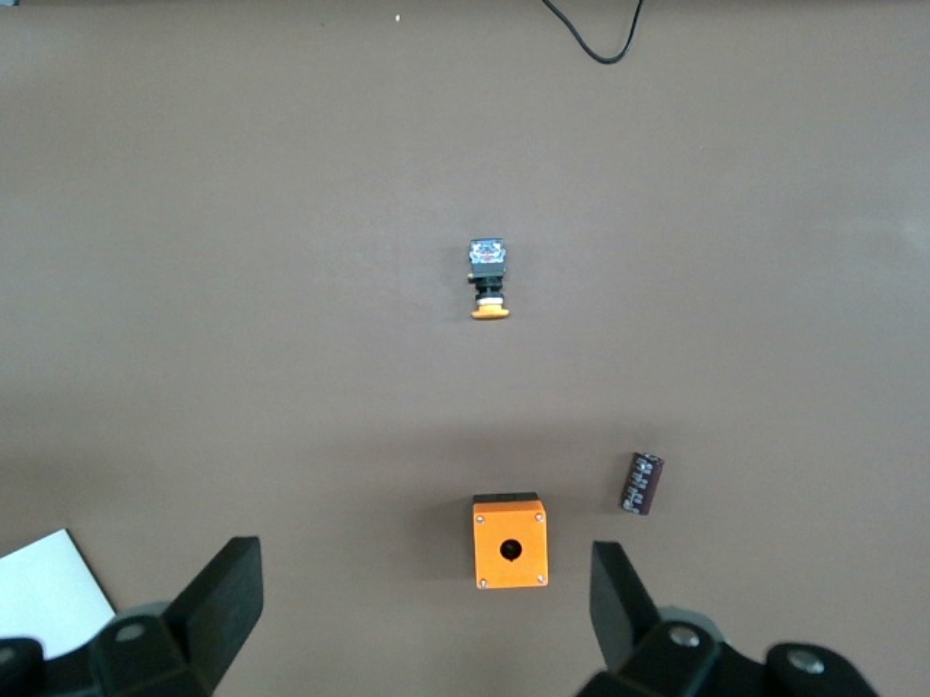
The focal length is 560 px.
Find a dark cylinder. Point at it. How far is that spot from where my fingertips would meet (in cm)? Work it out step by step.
Where the fingertips would meet: pixel (431, 555), depth ≈ 16.4 cm
Dark cylinder: pixel (643, 484), depth ≈ 59.4 cm
Ahead = object depth − fingertip depth = 59.4 − 16.4 = 43.0 cm
Right of the fingertips ≈ 19.5 cm
Down from the fingertips ≈ 8.2 cm
Straight-line distance = √(ahead² + right² + down²) = √(43.0² + 19.5² + 8.2²) = 47.9 cm
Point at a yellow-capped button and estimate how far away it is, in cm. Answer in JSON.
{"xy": [491, 278], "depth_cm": 58.1}
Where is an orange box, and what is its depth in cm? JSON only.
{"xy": [509, 540], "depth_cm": 56.2}
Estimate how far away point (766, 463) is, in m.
0.618
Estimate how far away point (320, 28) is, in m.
0.591
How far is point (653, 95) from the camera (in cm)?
59.7
